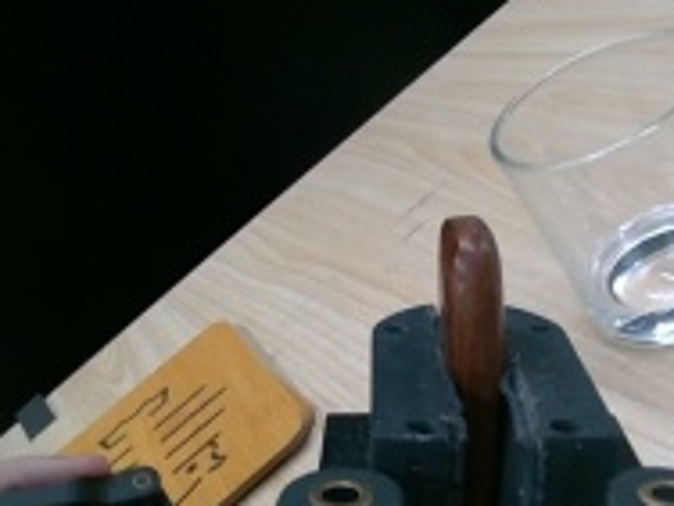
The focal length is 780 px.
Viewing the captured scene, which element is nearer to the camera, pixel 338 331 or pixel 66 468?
pixel 66 468

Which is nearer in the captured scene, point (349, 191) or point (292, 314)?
point (292, 314)

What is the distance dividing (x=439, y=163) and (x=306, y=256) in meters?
0.097

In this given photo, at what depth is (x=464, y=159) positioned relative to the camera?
0.453 metres

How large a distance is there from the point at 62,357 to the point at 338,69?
70.0 centimetres

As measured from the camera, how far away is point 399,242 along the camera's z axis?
421 millimetres

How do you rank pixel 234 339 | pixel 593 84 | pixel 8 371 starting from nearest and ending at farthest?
pixel 593 84 < pixel 234 339 < pixel 8 371

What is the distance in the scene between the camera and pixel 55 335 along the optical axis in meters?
1.239

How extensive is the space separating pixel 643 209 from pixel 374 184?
0.271m

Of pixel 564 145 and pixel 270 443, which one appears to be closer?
pixel 564 145

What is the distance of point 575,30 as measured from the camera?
509 millimetres

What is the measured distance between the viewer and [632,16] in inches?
18.82

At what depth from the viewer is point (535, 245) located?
0.350 m

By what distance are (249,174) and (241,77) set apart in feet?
0.535

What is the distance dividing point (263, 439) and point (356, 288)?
10.5cm

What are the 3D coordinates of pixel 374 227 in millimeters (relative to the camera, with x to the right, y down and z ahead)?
(22, -14, 449)

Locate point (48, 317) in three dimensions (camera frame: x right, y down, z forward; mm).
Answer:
(-441, 102, 1229)

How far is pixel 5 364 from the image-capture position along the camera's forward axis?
1.200m

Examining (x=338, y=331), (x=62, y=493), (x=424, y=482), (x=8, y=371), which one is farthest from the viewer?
(x=8, y=371)

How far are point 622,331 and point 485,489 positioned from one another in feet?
0.666

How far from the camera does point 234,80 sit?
136.7 cm

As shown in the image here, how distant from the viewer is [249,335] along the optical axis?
1.423 ft

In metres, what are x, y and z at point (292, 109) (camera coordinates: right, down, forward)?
(-0.076, -0.254, 1.433)
